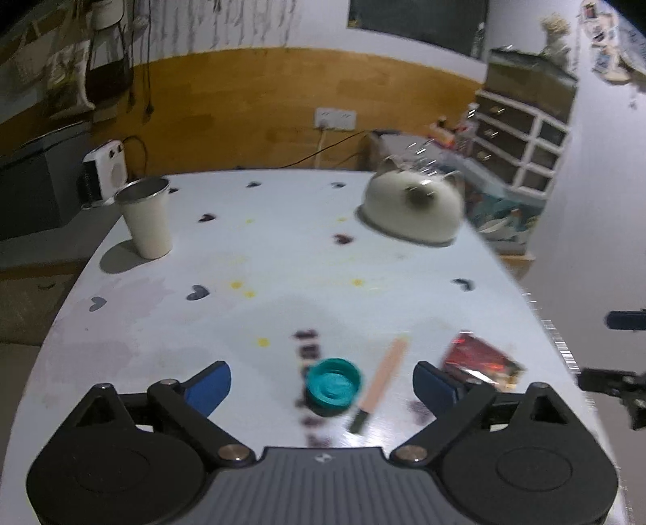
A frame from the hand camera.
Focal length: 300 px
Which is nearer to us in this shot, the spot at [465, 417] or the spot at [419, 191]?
The spot at [465, 417].
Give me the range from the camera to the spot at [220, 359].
28.5 centimetres.
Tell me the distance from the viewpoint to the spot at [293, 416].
24.9 centimetres.
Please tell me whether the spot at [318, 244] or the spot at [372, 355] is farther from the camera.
The spot at [318, 244].
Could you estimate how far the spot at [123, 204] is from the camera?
31.5 centimetres.
